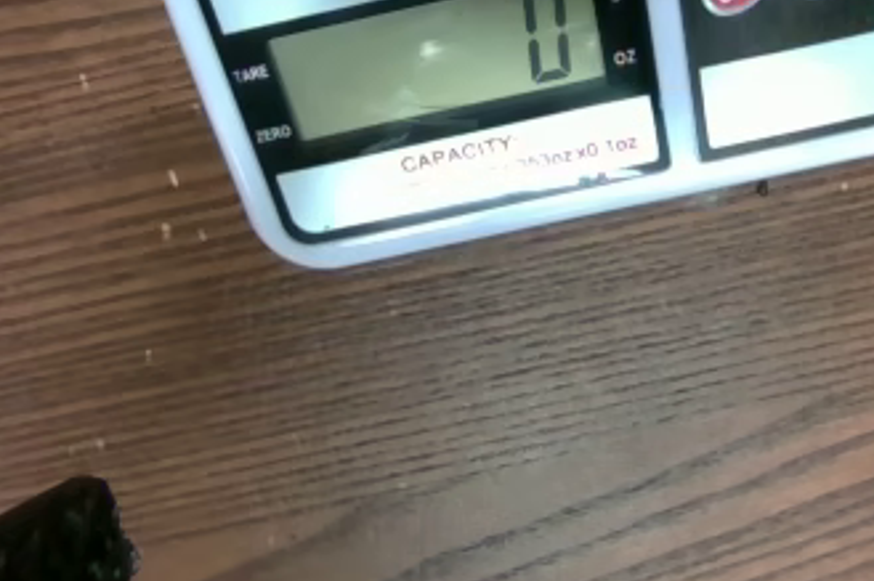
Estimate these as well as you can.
**width check, the display at pixel (460,51) vs 0.04 metres: is it wider
Reply YES or NO.**
NO

**length the display at pixel (460,51) please**
approx. 0.052 metres

